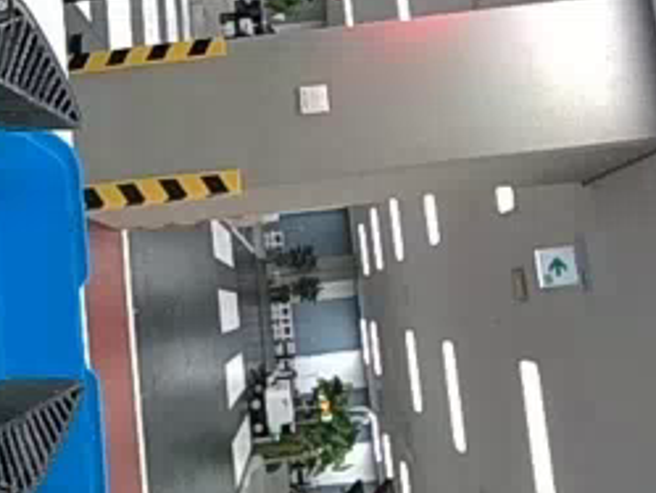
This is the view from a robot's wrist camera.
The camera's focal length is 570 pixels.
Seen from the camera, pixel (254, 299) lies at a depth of 24.3 feet.
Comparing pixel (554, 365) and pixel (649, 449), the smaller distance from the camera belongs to pixel (649, 449).
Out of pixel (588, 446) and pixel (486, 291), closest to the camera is pixel (588, 446).
